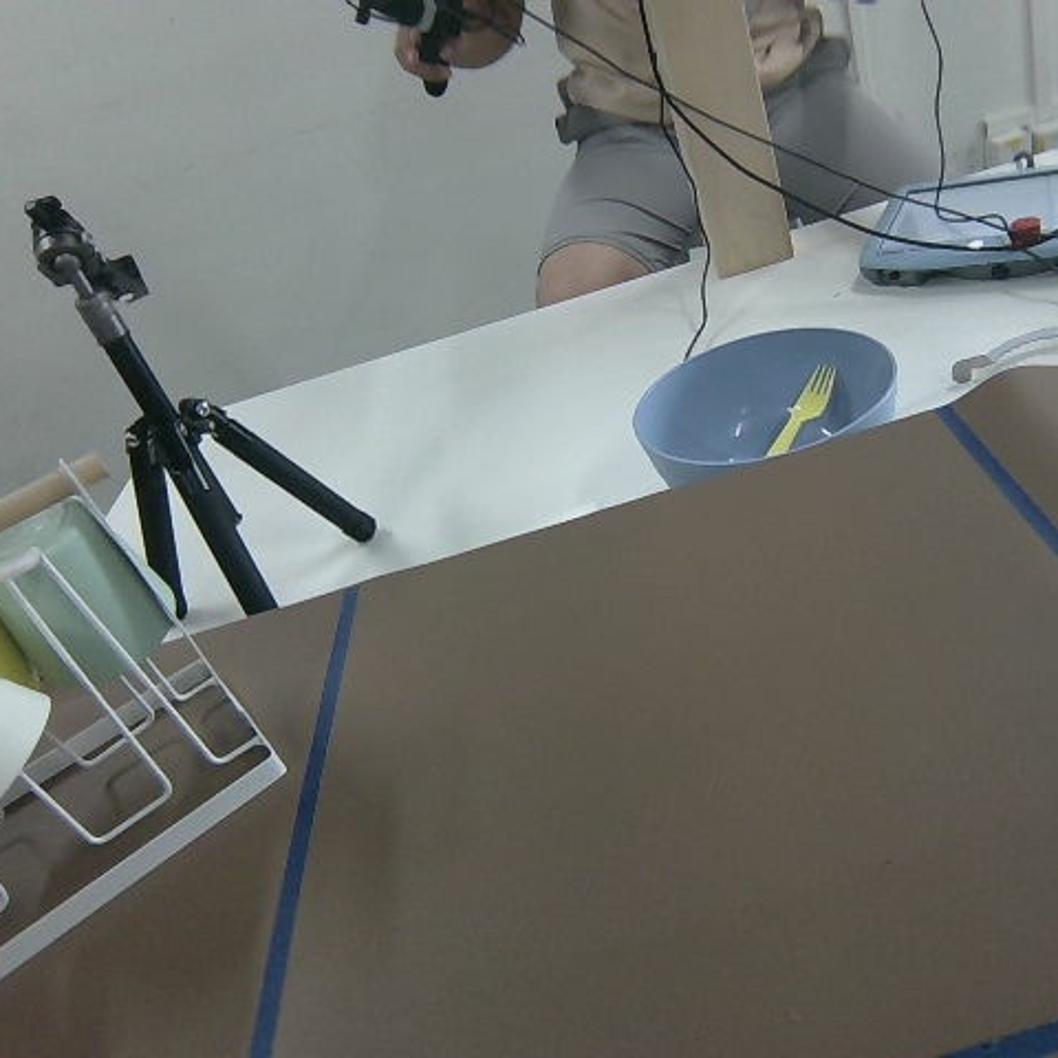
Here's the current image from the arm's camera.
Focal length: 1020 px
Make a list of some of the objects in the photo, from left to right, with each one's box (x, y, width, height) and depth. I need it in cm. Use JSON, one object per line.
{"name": "black tripod", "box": [24, 196, 353, 421], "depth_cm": 75.2}
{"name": "blue bowl", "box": [633, 328, 264, 159], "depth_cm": 81.5}
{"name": "wooden board", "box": [646, 0, 145, 276], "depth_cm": 107.5}
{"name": "yellow fork", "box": [767, 364, 68, 92], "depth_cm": 80.7}

